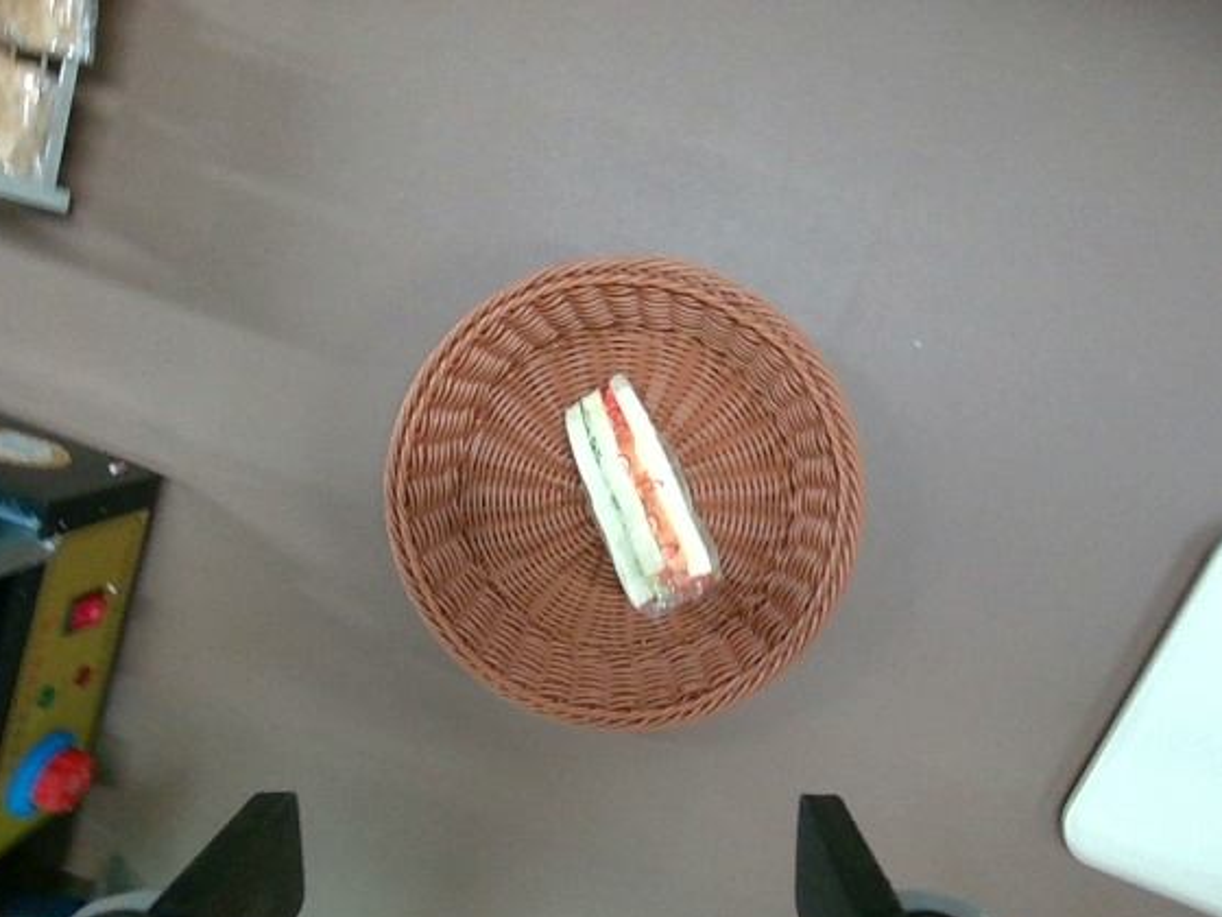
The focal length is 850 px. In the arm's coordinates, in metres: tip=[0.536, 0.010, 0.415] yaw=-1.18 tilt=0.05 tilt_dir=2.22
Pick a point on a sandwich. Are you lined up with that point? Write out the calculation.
Sandwich: at (640, 498)
Going straight down, the gripper lands at: (621, 530)
Offset right in the picture ~ 0.011 m
Offset up in the picture ~ 0.016 m
Picture right, in the arm's axes = (cos(yaw), sin(yaw)) = (cos(-1.18), sin(-1.18)) = (0.381, -0.925)
Picture up, in the arm's axes = (-sin(yaw), cos(yaw)) = (0.925, 0.381)
Move = offset right * picture right + offset up * picture up = 0.011 * (0.381, -0.925) + 0.016 * (0.925, 0.381) = (0.019, -0.004) m
Goal = tip + move = (0.536, 0.010) + (0.019, -0.004) = (0.555, 0.006) m
Length of the move = sqrt(0.019**2 + (-0.004)**2) = 0.019 m
Lined up (within 0.02 m)? 0.019 < 0.02, so yes
